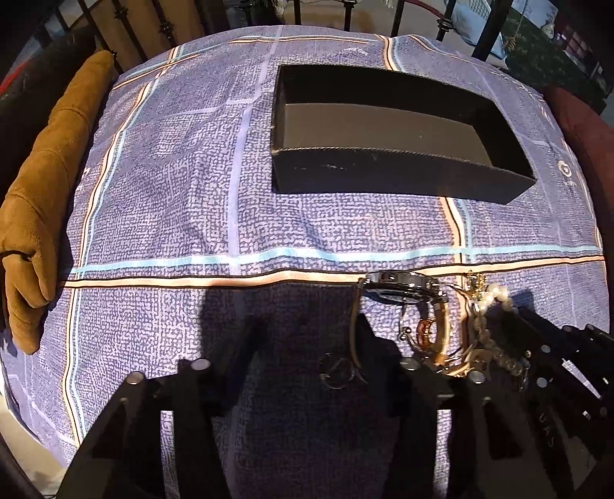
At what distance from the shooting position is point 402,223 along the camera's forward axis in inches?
5.56

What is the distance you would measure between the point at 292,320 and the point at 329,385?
0.041 meters

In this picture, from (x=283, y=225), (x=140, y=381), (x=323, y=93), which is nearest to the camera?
(x=140, y=381)

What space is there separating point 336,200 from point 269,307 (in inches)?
3.03

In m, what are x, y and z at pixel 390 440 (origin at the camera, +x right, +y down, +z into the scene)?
(0.048, 0.104, 0.099)

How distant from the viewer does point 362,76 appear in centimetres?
14.0

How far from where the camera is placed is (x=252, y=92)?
0.174m

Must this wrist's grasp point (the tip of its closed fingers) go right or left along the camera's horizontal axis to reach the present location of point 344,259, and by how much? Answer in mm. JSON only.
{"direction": "right", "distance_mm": 22}

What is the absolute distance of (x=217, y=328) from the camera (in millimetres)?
121

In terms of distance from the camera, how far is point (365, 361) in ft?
0.294

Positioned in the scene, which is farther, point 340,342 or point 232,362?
point 340,342

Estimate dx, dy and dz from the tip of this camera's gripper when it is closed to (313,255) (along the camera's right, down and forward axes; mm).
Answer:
(4, -36, 3)

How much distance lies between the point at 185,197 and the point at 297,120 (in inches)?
4.12

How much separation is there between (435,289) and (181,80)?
322 millimetres

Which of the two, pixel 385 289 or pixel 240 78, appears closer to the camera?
pixel 385 289

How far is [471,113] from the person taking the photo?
0.155 m

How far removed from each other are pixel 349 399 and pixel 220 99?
257 millimetres

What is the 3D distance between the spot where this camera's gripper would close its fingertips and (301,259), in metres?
0.034

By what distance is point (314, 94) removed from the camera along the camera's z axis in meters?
0.161

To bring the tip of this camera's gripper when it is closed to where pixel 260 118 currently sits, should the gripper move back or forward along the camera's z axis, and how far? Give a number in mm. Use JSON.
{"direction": "forward", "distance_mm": 33}

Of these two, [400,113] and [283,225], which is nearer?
[283,225]

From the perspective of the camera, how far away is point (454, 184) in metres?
0.131

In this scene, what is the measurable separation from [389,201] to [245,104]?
147 millimetres

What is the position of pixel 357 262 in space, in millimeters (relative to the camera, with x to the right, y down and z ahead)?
(29, 2, 134)

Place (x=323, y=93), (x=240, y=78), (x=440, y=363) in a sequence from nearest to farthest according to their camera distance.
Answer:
(x=440, y=363) → (x=323, y=93) → (x=240, y=78)

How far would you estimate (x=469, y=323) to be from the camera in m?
0.121

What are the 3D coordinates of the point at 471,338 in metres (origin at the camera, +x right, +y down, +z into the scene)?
(0.106, 0.051, 0.118)
